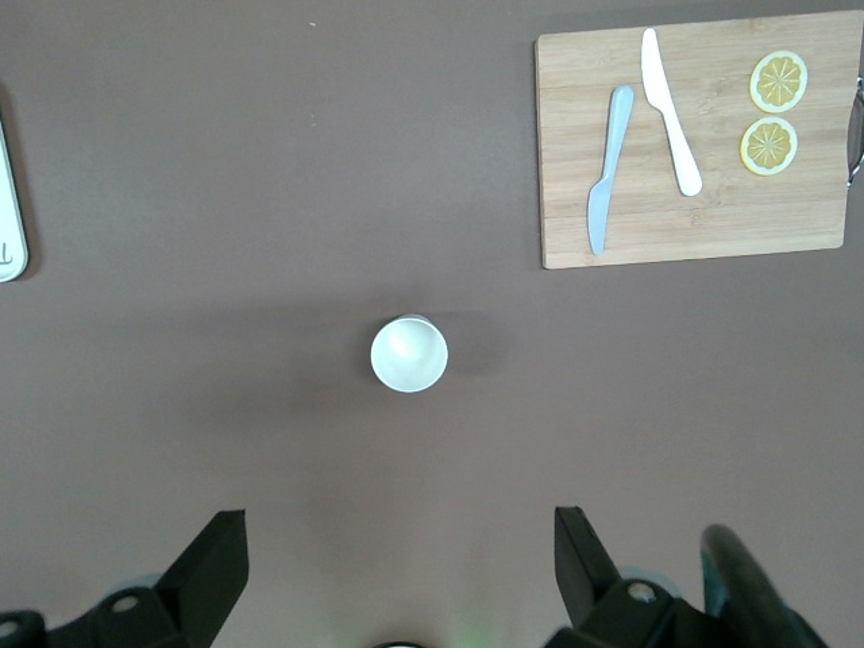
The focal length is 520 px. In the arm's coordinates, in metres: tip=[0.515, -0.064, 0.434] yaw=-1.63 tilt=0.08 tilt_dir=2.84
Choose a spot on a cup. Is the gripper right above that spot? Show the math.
Cup: pixel (409, 350)
Spot straight below the gripper: (428, 305)
Gap right in the picture ≈ -0.022 m
Gap up in the picture ≈ -0.050 m
Picture right, in the arm's axes = (cos(yaw), sin(yaw)) = (cos(-1.63), sin(-1.63)) = (-0.059, -0.998)
Picture up, in the arm's axes = (-sin(yaw), cos(yaw)) = (0.998, -0.059)
Move = gap right × picture right + gap up × picture up = -0.022 × (-0.059, -0.998) + (-0.050) × (0.998, -0.059) = (-0.049, 0.025) m
New position = tip + move = (0.515, -0.064) + (-0.049, 0.025) = (0.466, -0.039) m
Distance to move = √((-0.049)² + 0.025²) = 0.055 m
Lined up (within 0.02 m)? 0.055 ≥ 0.02, so no
